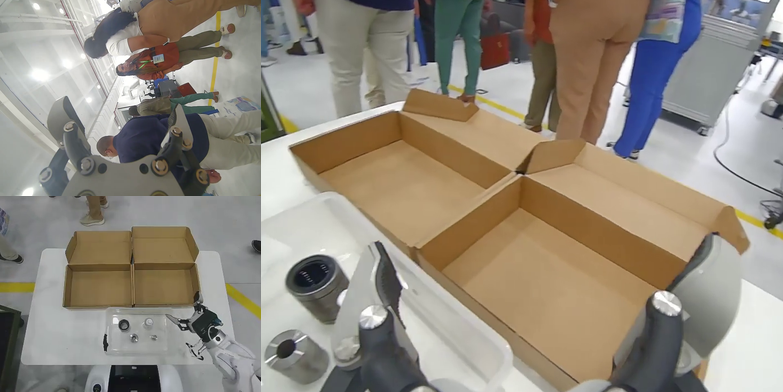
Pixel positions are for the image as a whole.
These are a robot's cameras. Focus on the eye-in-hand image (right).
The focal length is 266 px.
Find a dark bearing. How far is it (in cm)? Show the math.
Pixel: (317, 287)
Opposite edges: (302, 306), (340, 267)
Apparent size = √((340 − 302)² + (306 − 267)²) = 54 px
True size ≈ 5.2 cm
Depth = focal length × true size ÷ apparent size = 266 × 5.2 ÷ 54 = 25.6 cm
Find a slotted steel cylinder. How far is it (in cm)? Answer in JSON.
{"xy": [295, 355], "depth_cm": 23.4}
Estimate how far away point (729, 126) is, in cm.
281.9
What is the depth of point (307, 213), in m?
0.30
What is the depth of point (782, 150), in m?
2.54
